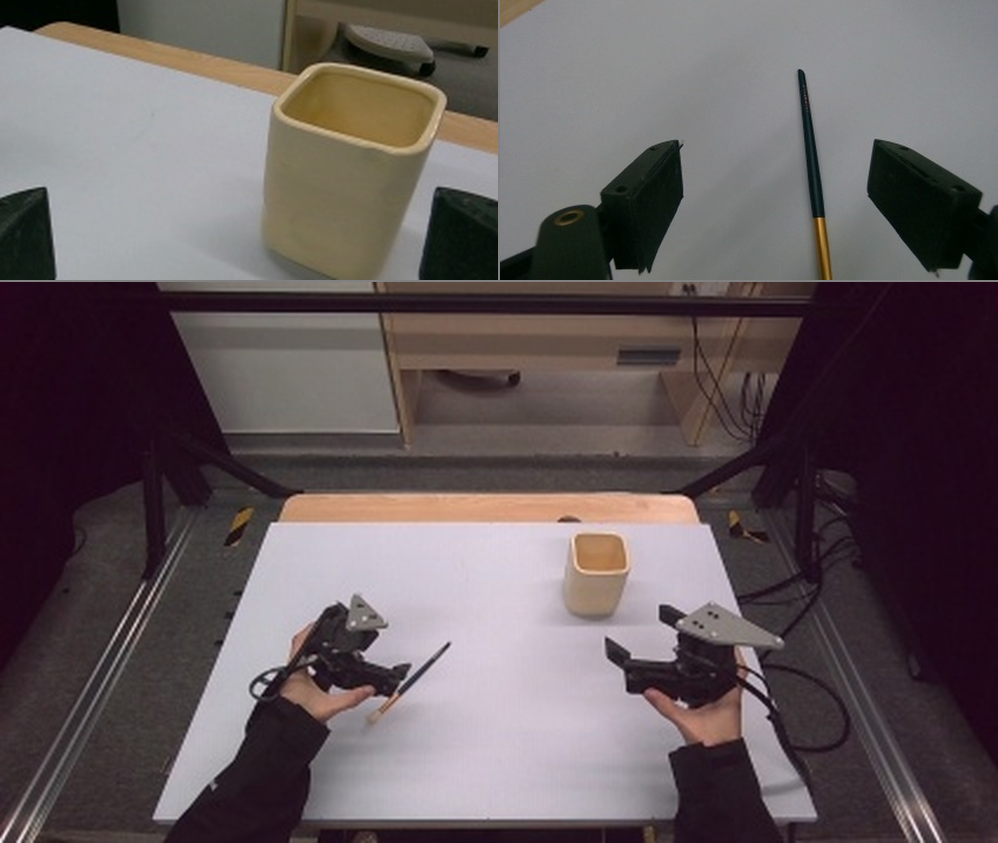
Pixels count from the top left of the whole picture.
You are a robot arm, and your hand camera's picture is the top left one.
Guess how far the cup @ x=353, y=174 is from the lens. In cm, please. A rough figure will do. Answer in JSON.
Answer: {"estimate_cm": 21}
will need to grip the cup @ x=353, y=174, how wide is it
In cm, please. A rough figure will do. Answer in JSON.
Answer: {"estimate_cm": 8}
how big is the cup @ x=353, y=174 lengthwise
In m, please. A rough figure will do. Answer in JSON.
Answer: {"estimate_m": 0.13}
